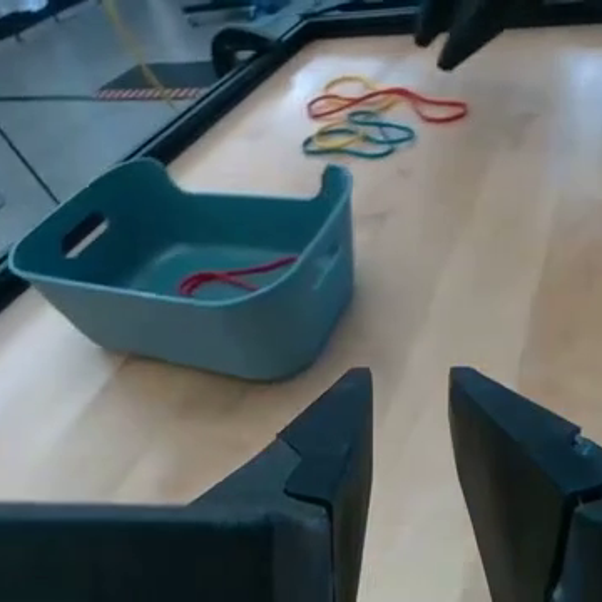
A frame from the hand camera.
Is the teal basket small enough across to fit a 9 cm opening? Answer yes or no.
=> No.
